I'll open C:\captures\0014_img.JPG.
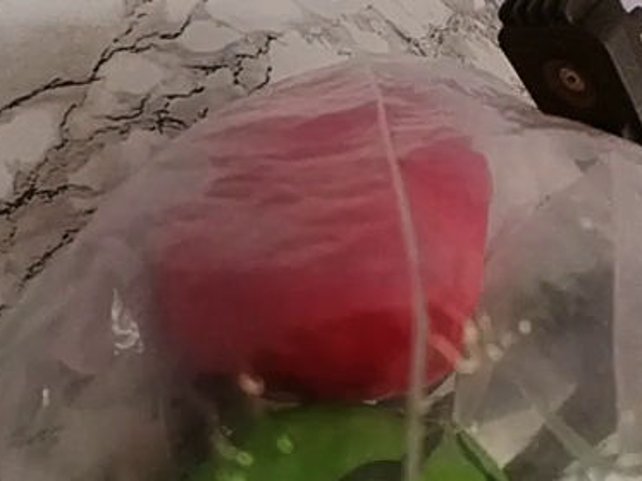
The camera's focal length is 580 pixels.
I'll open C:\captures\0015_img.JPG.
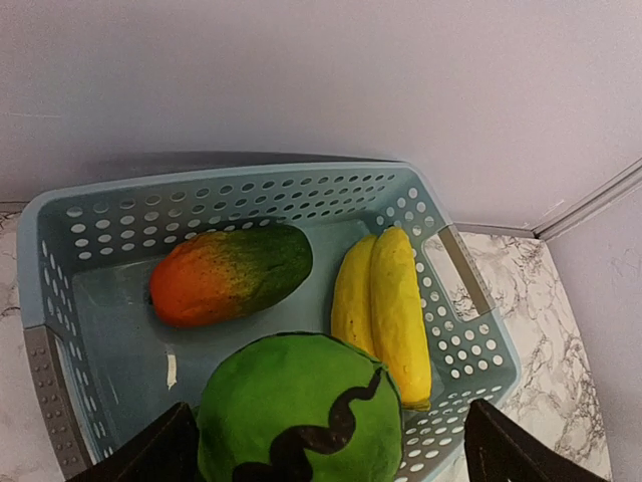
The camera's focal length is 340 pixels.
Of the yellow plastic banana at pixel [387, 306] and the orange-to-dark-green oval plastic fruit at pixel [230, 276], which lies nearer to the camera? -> the orange-to-dark-green oval plastic fruit
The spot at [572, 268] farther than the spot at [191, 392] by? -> ~0.385 m
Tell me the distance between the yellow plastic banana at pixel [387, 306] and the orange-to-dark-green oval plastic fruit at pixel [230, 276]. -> ~0.106 m
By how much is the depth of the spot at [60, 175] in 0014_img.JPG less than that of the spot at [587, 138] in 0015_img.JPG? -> 0.199 m
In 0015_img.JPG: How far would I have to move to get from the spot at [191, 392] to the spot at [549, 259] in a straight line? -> ~0.662 m
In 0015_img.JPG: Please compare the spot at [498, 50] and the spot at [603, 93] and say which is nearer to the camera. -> the spot at [498, 50]
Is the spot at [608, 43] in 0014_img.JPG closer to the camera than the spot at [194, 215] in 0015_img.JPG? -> yep
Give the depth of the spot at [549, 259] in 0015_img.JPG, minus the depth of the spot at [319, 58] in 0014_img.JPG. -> 0.347 m
